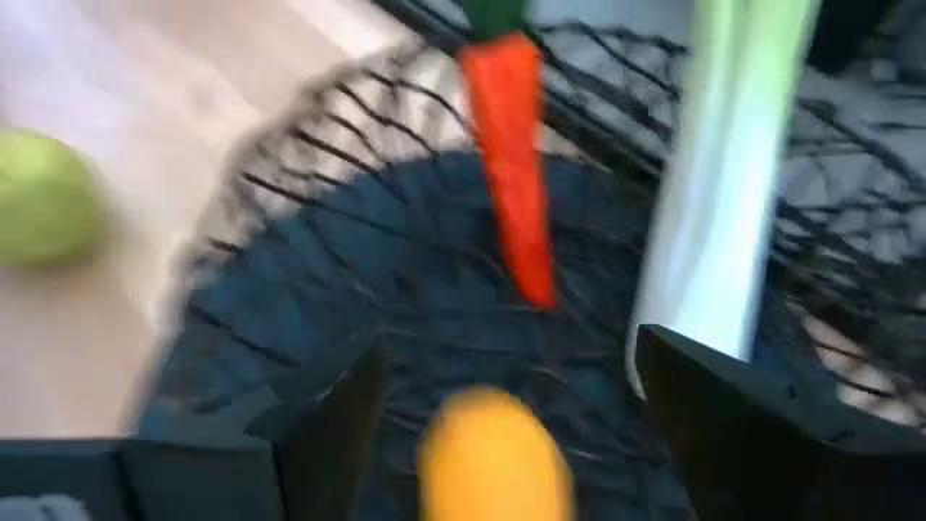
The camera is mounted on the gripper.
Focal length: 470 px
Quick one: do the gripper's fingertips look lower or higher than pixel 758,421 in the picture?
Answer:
higher
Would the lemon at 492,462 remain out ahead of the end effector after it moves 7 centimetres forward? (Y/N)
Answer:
N
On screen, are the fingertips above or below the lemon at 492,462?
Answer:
above
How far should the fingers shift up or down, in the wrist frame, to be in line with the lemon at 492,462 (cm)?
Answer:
8.0 down
